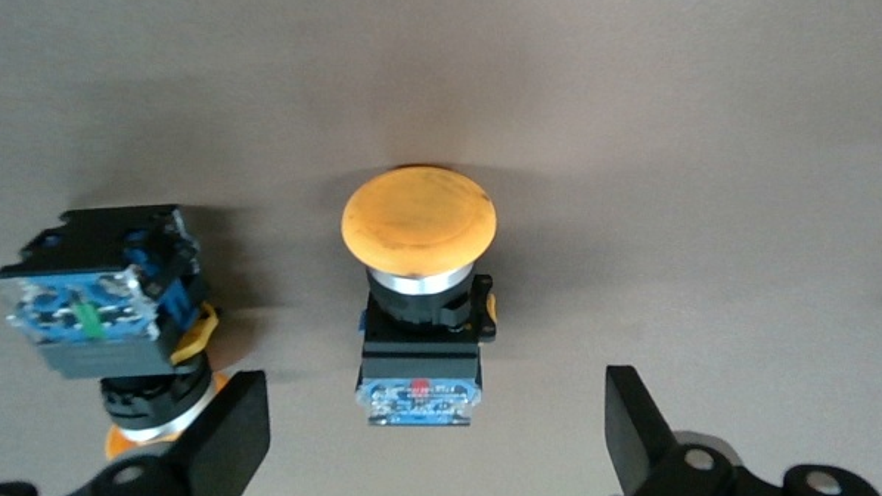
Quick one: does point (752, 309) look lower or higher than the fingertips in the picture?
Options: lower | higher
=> higher
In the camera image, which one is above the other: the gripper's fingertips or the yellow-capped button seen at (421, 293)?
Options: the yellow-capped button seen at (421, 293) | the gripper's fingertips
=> the yellow-capped button seen at (421, 293)
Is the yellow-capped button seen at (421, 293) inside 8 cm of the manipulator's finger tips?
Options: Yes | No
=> Yes
